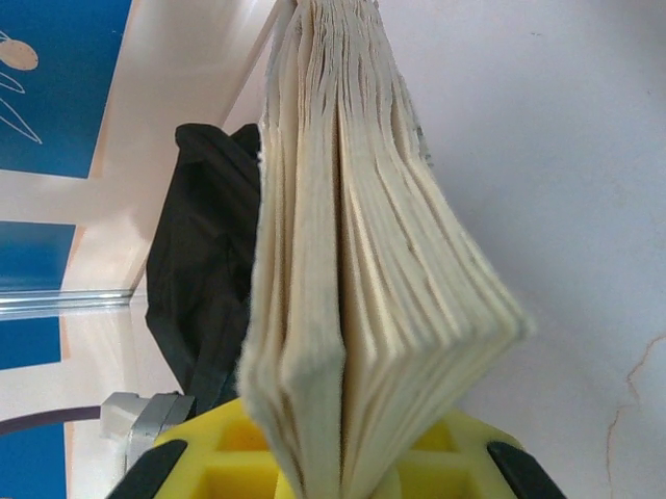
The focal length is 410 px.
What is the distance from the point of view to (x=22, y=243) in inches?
26.53

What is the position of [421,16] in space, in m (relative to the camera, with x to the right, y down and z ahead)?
(0.064, -0.161, 0.280)

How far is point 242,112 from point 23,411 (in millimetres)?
691

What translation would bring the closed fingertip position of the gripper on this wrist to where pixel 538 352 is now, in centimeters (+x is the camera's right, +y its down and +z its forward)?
(10.9, 2.2, 12.1)

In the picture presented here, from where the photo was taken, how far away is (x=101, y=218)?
679 mm

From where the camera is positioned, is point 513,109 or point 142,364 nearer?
point 513,109

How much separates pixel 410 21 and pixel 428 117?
75 mm

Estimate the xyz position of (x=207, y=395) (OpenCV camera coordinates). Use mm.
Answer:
(-104, 126, 345)

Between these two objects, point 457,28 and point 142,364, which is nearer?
point 457,28

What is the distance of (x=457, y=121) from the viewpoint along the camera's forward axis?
0.26 m

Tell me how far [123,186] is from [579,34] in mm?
617

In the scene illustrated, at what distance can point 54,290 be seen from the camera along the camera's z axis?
830mm

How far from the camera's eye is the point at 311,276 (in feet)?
0.17

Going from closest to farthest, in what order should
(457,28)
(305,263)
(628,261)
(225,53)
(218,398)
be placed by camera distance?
(305,263), (628,261), (457,28), (218,398), (225,53)

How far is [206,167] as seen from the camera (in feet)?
1.24

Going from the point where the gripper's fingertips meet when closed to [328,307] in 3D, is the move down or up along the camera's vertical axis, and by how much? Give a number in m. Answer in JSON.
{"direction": "up", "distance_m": 0.027}

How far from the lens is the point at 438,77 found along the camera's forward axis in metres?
0.27

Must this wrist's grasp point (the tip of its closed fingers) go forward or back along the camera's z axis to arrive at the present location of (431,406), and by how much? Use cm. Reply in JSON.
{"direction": "back", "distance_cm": 4.1}

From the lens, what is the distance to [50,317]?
838 mm

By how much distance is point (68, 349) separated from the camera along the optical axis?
0.83 meters

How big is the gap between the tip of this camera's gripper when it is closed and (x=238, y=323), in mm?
246

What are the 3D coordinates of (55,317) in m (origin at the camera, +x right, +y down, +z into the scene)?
(-0.572, 0.146, 0.843)

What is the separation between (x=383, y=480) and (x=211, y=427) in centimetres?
3.0

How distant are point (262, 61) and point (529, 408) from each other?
0.44 meters

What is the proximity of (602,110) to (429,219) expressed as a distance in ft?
0.62

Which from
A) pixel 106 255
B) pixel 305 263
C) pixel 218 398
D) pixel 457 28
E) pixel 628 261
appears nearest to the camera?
pixel 305 263
